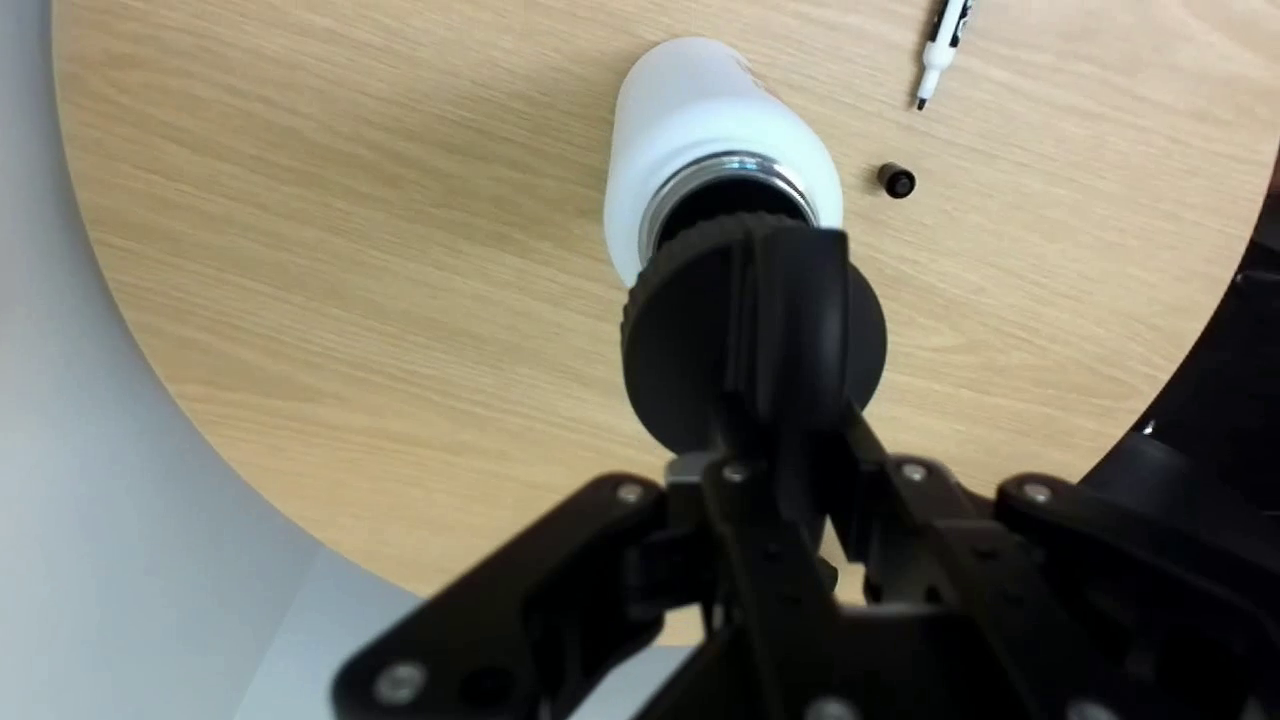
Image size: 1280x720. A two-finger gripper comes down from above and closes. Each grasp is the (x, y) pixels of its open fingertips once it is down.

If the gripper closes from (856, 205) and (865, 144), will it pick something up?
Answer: No

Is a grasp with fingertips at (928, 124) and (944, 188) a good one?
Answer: No

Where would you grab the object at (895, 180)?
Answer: [[869, 201], [913, 152]]

